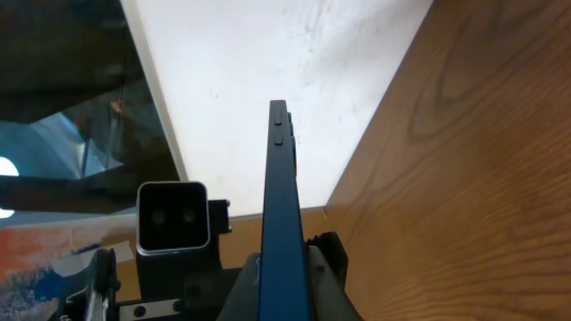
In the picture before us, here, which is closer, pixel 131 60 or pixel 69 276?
pixel 131 60

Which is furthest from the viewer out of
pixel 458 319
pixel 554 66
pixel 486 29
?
pixel 458 319

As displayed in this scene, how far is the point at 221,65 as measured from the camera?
0.454m

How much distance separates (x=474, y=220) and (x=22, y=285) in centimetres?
96.7

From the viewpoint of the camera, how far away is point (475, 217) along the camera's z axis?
0.389m

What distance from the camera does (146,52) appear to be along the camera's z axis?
17.24 inches

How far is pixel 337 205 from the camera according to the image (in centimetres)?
85.5

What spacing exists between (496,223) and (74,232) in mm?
928

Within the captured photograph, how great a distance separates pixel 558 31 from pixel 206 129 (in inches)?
18.31

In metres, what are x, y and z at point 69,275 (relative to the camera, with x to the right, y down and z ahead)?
(-0.529, 0.282, 0.826)

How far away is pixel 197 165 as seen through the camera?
68.1 cm

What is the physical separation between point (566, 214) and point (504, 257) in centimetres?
8.8

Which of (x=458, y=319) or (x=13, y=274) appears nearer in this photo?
(x=458, y=319)

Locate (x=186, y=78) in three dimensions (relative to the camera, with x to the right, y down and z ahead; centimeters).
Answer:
(-13.6, -11.3, 46.6)

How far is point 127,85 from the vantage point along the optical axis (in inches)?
21.41

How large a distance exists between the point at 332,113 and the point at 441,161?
0.678 ft

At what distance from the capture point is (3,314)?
776 mm

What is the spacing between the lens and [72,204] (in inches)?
33.31

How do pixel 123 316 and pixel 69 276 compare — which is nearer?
pixel 123 316

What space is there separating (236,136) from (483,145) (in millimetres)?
383

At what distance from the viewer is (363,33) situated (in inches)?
17.39

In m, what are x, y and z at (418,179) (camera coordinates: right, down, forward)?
(0.187, 0.026, 0.493)

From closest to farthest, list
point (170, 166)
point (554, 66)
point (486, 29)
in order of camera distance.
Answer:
point (554, 66) → point (486, 29) → point (170, 166)
